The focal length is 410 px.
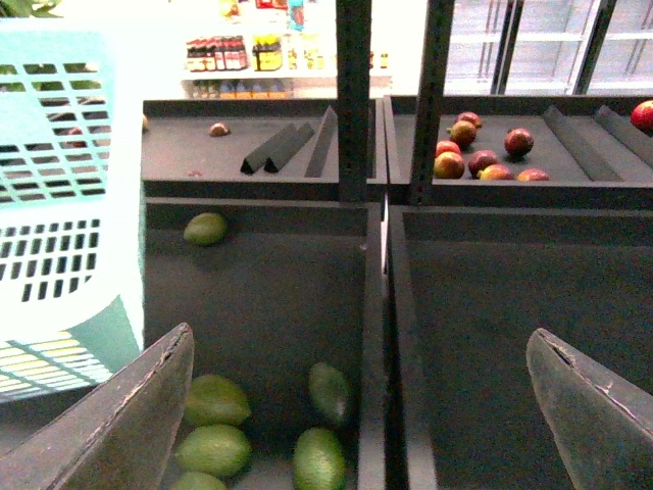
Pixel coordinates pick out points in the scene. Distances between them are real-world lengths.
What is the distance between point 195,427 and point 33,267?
239 mm

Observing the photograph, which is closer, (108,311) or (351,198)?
(108,311)

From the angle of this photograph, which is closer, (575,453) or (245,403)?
(575,453)

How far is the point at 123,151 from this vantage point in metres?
0.259

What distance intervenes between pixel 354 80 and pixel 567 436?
0.688 meters

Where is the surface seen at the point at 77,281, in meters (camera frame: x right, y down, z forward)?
(-0.253, 0.032, 0.408)

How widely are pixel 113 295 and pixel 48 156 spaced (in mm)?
281

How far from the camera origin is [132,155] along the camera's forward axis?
0.847ft

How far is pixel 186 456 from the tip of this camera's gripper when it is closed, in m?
0.384

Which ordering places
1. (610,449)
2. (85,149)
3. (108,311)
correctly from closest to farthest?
(610,449)
(108,311)
(85,149)

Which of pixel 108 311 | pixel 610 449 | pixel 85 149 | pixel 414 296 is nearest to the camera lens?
pixel 610 449

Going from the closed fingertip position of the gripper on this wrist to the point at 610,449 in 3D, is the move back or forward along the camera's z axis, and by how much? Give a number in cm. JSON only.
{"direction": "back", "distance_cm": 2.6}

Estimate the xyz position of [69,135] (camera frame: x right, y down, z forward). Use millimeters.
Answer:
(-243, -109, 381)

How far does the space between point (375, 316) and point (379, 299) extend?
40 mm

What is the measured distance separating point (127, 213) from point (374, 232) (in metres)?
0.571

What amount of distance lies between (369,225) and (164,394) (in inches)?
28.50

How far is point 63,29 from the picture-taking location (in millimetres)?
309

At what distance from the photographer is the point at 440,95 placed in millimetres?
697

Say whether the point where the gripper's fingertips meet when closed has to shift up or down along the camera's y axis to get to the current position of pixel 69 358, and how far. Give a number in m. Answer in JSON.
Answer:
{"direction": "down", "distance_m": 0.051}

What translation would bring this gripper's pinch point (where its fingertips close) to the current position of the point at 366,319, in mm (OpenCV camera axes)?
(48, 74, 470)

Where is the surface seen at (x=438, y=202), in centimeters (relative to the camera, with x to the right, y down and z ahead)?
(23.9, -10.2, 87.3)

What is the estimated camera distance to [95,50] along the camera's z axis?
1.042ft

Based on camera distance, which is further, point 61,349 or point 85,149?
point 85,149

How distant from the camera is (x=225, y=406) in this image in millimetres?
466

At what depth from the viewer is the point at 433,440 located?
0.468 metres

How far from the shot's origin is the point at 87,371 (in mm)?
311

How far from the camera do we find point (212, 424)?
0.452 meters
